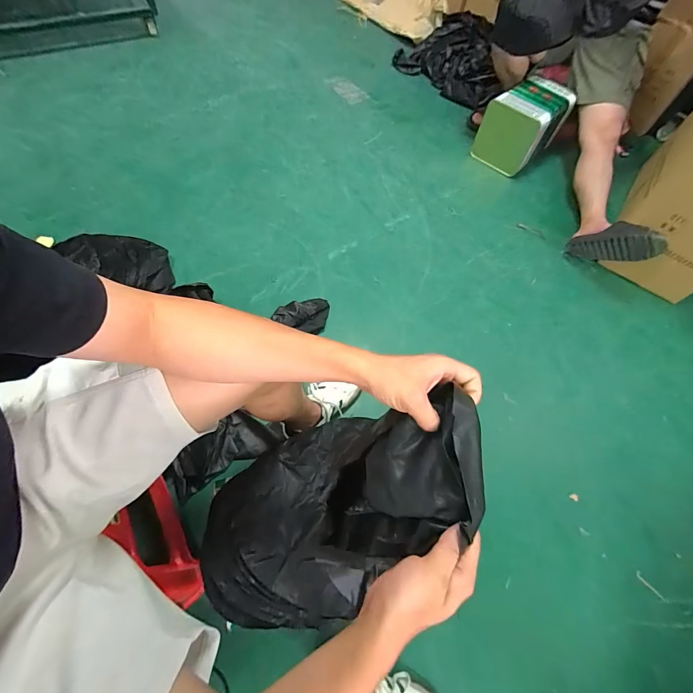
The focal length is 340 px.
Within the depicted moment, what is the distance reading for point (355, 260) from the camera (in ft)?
3.918

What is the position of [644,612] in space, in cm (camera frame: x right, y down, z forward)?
(67.4, 60.4, 78.1)

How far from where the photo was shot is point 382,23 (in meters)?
2.006

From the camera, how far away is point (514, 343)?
110.2 cm

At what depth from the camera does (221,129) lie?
144.6cm

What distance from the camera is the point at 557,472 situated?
93.6 centimetres

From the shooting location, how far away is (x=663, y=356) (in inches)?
43.60

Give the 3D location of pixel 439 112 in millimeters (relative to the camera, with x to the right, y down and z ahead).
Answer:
(458, -1161, 1698)

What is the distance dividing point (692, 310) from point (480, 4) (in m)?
2.030

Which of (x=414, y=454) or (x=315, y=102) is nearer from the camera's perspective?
(x=414, y=454)

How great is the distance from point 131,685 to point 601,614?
0.935 metres

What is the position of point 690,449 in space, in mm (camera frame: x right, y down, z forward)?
(973, 292, 976)

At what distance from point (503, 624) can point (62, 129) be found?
2.160 m

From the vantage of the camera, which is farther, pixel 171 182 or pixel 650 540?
pixel 171 182

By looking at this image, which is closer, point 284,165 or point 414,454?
point 414,454

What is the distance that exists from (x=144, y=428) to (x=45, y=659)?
22.6 centimetres

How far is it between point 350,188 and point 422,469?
4.102 ft

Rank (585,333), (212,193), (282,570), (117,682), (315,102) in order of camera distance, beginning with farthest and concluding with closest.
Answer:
(315,102) → (212,193) → (585,333) → (282,570) → (117,682)

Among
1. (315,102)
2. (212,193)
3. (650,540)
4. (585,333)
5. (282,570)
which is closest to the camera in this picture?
(282,570)

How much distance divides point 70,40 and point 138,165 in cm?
88.6

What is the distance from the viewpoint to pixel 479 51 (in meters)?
1.649

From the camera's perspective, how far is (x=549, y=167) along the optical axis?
1465 mm

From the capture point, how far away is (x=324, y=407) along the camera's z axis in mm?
855
